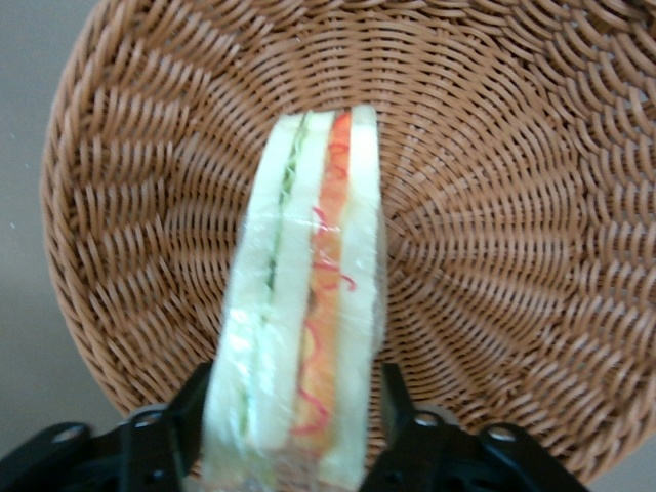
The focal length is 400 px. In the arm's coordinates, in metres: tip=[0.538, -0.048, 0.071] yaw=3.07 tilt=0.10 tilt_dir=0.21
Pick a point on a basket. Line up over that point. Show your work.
Basket: at (492, 237)
Spot straight below the gripper: (301, 378)
Offset right in the picture ≈ 0.091 m
Offset up in the picture ≈ 0.050 m
Picture right, in the arm's axes = (cos(yaw), sin(yaw)) = (cos(3.07), sin(3.07)) = (-0.997, 0.072)
Picture up, in the arm's axes = (-sin(yaw), cos(yaw)) = (-0.072, -0.997)
Move = offset right × picture right + offset up × picture up = 0.091 × (-0.997, 0.072) + 0.050 × (-0.072, -0.997) = (-0.094, -0.043) m
Goal = tip + move = (0.538, -0.048) + (-0.094, -0.043) = (0.444, -0.091) m
Distance to move = √((-0.094)² + (-0.043)²) = 0.103 m
Already lined up (within 0.02 m)? 0.103 ≥ 0.02, so no
